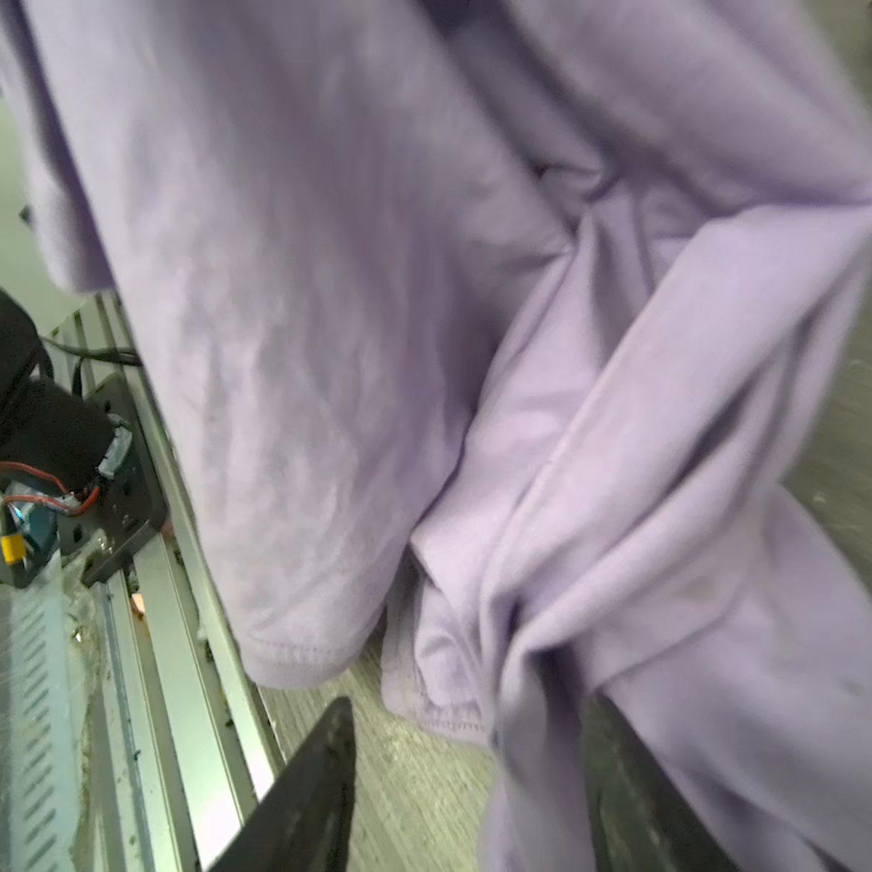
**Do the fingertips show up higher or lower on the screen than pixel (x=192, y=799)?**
Higher

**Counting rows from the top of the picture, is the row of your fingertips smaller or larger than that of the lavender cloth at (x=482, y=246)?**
Larger

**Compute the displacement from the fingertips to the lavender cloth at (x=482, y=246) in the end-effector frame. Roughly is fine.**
Right by 1 mm / up by 69 mm / forward by 86 mm

